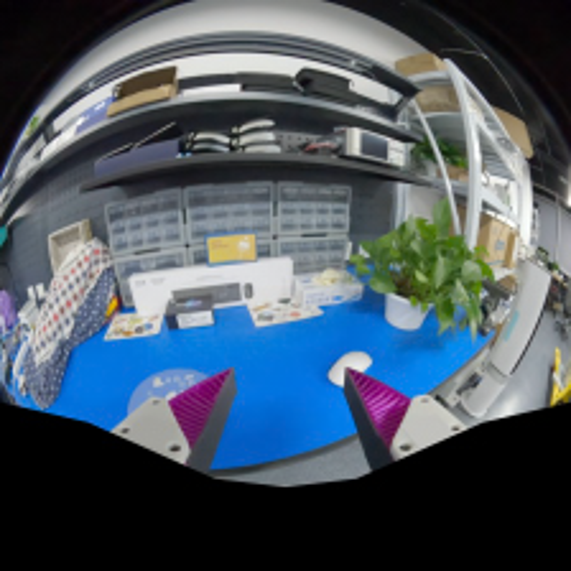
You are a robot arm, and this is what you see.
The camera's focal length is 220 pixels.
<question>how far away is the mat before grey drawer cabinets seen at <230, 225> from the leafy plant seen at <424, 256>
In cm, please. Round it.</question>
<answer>56</answer>
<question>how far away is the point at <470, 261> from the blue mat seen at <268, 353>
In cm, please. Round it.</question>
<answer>54</answer>
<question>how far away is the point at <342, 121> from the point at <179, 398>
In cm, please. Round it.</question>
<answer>91</answer>
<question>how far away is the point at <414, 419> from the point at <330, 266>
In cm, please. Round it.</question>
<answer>78</answer>
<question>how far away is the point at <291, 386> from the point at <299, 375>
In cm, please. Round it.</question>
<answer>3</answer>
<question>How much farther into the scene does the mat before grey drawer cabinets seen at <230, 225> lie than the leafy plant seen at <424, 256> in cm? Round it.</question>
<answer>22</answer>
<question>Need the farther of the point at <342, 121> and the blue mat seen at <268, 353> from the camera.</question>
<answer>point at <342, 121></answer>
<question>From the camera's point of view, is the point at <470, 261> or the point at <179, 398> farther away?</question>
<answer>point at <470, 261></answer>
